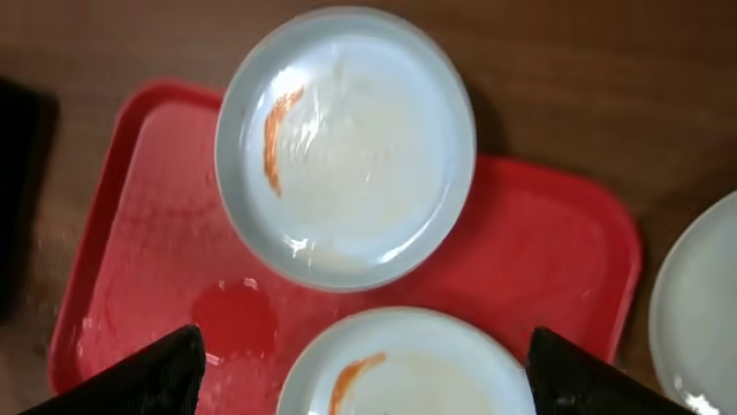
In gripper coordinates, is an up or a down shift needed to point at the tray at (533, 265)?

Down.

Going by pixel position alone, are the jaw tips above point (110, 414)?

Yes.

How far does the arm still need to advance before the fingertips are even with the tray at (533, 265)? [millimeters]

137 millimeters.

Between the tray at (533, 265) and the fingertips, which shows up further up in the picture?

The tray at (533, 265).

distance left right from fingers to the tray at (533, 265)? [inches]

Right by 4 inches.

